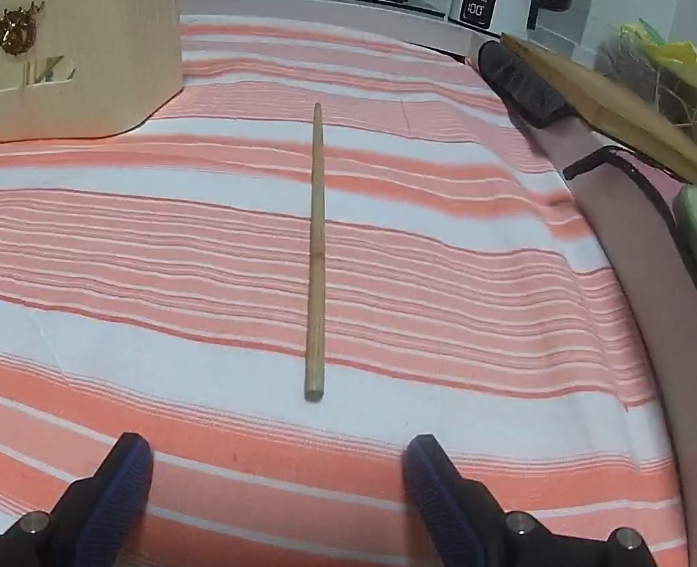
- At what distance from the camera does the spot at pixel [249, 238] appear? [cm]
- about 18.2 centimeters
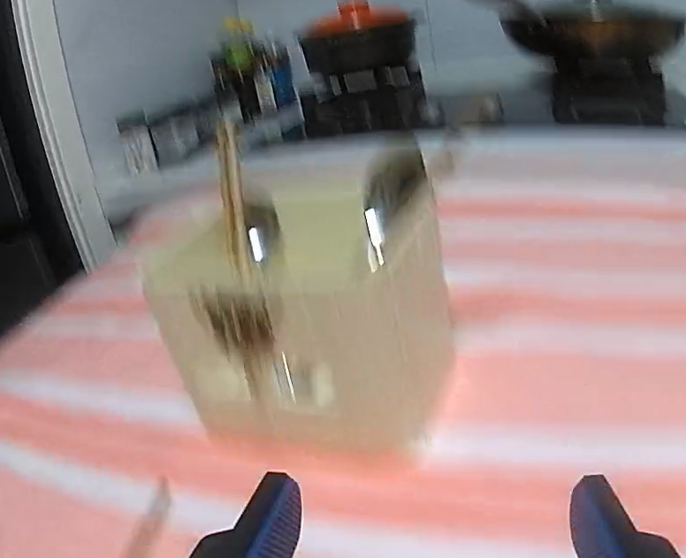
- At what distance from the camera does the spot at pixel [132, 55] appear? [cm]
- about 96.1 centimeters
